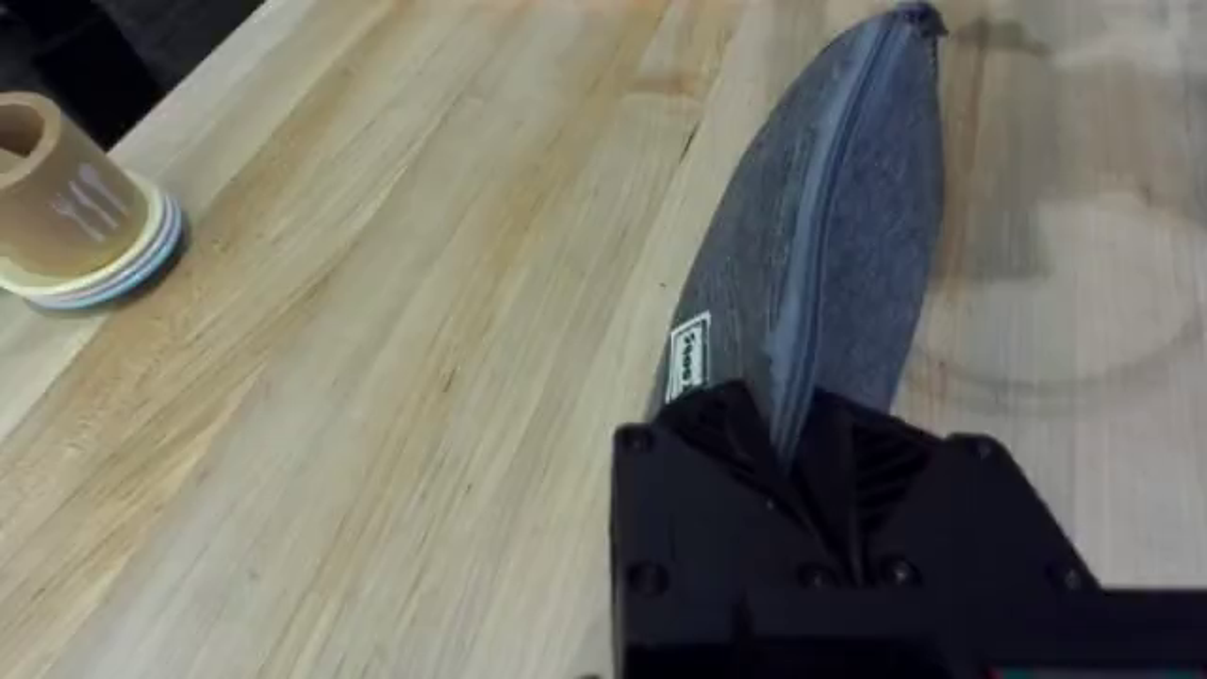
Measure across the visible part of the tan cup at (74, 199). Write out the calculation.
True size ≈ 6.6 cm
Endpoints: (74, 125), (74, 276)
Size in the image = 276 − 125 = 151 px
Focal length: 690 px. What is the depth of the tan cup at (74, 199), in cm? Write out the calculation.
Distance from the camera = focal length × true size / size in the image = 690 × 6.6 / 151 = 30.2 cm
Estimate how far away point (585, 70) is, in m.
0.395
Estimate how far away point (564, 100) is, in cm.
38.2
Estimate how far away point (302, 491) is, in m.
0.268
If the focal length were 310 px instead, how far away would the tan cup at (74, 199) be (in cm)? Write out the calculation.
Distance from the camera = focal length × true size / size in the image = 310 × 6.6 / 151 = 13.5 cm
